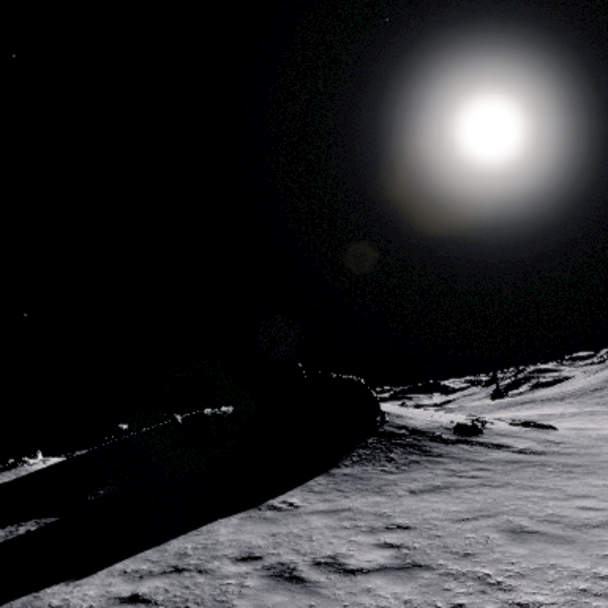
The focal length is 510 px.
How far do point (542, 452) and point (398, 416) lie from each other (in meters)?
8.33

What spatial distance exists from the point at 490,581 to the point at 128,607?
5178 mm

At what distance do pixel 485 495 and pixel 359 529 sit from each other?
347cm

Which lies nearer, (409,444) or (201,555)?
(201,555)

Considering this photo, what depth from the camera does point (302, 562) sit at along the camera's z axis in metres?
8.38

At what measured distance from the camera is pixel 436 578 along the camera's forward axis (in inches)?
279

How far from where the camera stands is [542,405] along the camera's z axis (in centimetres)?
5046

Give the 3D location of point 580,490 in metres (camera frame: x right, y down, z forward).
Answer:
(6.20, 4.19, 11.10)

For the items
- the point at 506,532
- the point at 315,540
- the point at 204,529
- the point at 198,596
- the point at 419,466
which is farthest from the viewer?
the point at 419,466

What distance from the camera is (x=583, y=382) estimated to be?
65.2m

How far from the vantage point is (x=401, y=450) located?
18.1 m

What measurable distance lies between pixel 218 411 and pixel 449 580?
1979 cm

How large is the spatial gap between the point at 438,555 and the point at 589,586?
2326 millimetres

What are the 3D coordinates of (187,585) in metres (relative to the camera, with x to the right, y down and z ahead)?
(-1.80, 4.43, 8.11)

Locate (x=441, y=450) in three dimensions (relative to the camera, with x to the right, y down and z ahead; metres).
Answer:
(4.95, 5.28, 17.91)

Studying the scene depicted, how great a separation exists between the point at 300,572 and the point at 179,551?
316cm

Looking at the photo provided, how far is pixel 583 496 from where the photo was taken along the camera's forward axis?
10.5 meters

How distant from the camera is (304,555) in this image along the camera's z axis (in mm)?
8765

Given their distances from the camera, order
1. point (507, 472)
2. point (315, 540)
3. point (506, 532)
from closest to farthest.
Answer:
point (506, 532), point (315, 540), point (507, 472)

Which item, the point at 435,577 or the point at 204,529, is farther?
the point at 204,529

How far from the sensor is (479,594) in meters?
6.40

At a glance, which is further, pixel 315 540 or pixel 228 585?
pixel 315 540

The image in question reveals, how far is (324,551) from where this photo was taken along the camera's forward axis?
8.80 metres
